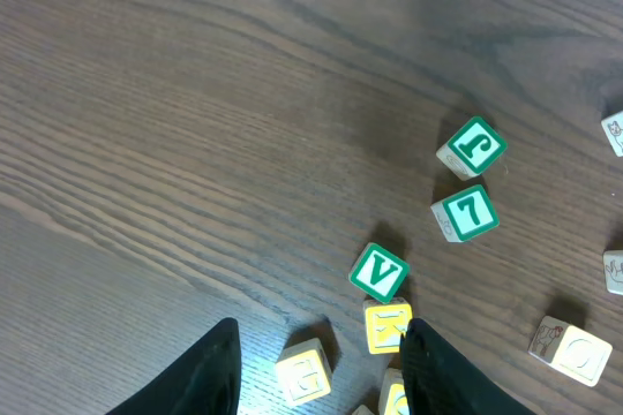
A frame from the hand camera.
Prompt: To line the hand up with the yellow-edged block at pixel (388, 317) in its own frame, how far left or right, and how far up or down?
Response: right 4.7 centimetres, then down 10.0 centimetres

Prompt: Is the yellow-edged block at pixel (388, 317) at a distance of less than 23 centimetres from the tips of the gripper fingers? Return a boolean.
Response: true

